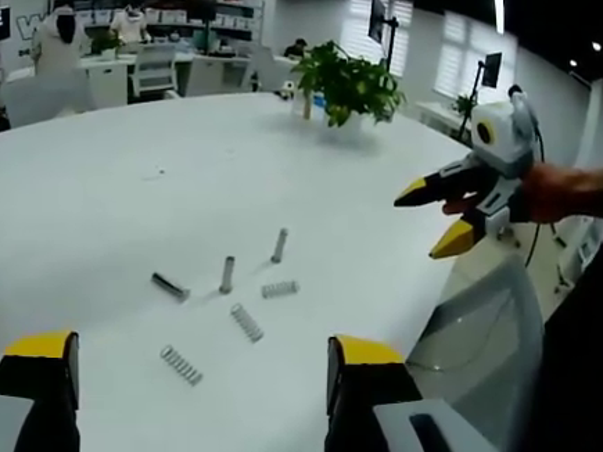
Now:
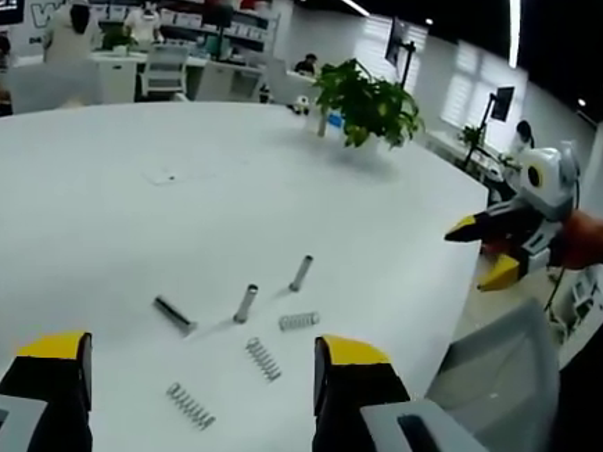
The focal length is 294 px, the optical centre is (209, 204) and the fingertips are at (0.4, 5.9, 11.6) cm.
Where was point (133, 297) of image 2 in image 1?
[132, 275]
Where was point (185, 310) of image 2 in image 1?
[179, 281]
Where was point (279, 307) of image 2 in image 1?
[261, 277]
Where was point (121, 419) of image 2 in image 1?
[120, 381]
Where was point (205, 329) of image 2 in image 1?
[196, 298]
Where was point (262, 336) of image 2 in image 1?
[245, 303]
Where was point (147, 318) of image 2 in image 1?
[146, 290]
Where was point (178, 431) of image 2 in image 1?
[169, 388]
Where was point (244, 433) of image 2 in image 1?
[229, 388]
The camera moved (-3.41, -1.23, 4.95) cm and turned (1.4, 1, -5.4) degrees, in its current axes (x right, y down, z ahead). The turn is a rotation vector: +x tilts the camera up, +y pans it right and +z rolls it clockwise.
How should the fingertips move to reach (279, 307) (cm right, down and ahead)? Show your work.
In image 1: (261, 277)
Lens distortion: too large to triangulate
Estimated depth ~ 35.7 cm
Right of the camera ~ 9.1 cm
Down from the camera ~ 13.3 cm
From the fingertips = (right, down, depth) - fingertips = (9.1, 13.3, 35.7) - (0.4, 5.9, 11.6) = (8.7, 7.4, 24.1) cm
Between the fingers? no
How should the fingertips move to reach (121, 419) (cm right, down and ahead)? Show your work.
In image 1: (120, 381)
Lens distortion: too large to triangulate
Estimated depth ~ 20.6 cm
Right of the camera ~ -8.0 cm
Down from the camera ~ 19.6 cm
From the fingertips = (right, down, depth) - fingertips = (-8.0, 19.6, 20.6) - (0.4, 5.9, 11.6) = (-8.4, 13.7, 9.0) cm
Between the fingers? no
